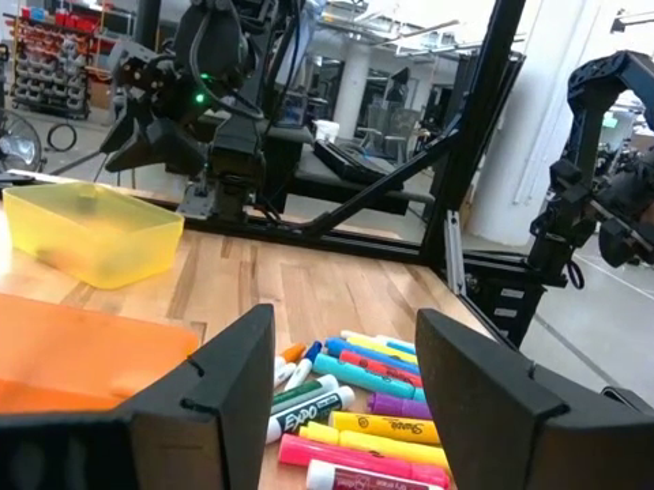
Q1. camera to the surface at (436, 41) distance pls
A1. About 456.6 centimetres

Q2. Distance of the surface at (17, 87) from the lens?
A2. About 415.2 centimetres

Q3. Answer this for the image: the surface at (41, 342) closer to the camera than the surface at (300, 317)? (yes/no)
A3. Yes

Q4. Quick one: how much further out is the surface at (239, 76) than the surface at (492, 466)?
A4. About 38.1 centimetres

Q5. Along the viewing direction, how far away is the surface at (345, 89)?
A5. About 448.0 centimetres

